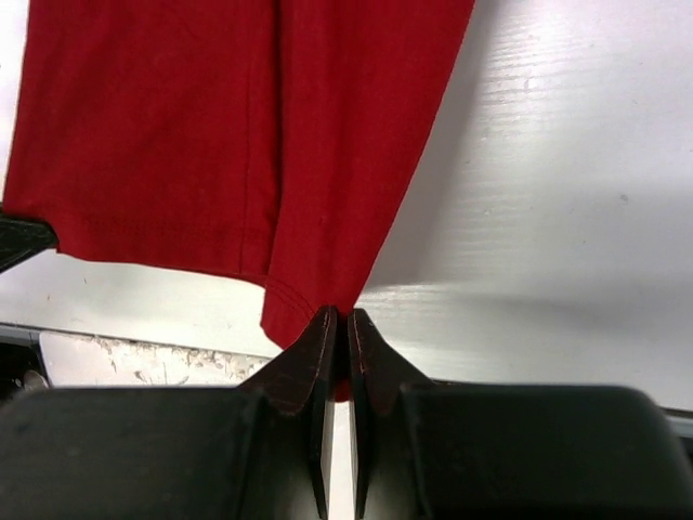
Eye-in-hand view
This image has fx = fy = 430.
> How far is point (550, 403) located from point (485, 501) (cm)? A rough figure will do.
1 centimetre
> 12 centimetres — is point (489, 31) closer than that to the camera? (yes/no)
No
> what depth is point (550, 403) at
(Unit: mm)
33 millimetres
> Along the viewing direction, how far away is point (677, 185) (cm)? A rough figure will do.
16 centimetres
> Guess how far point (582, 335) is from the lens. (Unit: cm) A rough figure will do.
18 centimetres
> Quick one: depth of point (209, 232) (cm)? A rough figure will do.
23 centimetres
